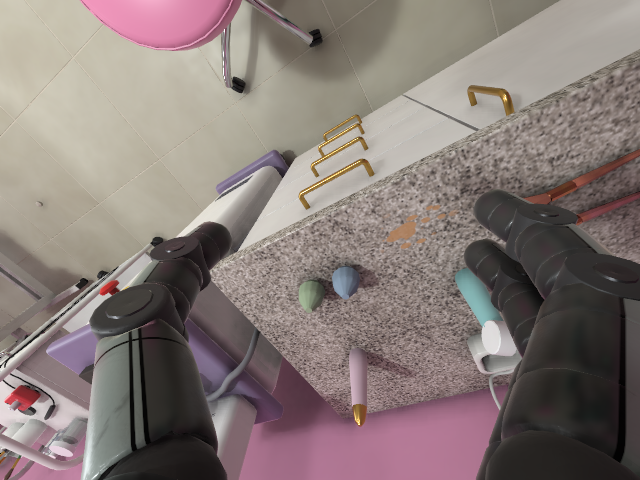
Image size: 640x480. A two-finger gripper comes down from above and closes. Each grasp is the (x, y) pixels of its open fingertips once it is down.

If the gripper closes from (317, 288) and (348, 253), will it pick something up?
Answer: No

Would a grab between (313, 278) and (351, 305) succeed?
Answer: No

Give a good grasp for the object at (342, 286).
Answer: [[339, 297], [352, 259]]

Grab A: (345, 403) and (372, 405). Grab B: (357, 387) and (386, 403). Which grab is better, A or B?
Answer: A

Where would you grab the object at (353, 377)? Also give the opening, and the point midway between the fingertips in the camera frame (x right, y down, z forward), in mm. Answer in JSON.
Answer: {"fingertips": [[345, 395], [374, 410]], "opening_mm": 60, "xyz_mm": [63, 258, 443]}

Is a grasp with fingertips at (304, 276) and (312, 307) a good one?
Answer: Yes

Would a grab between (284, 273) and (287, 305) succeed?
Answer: No

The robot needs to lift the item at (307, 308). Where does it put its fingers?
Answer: [[292, 291], [331, 293]]

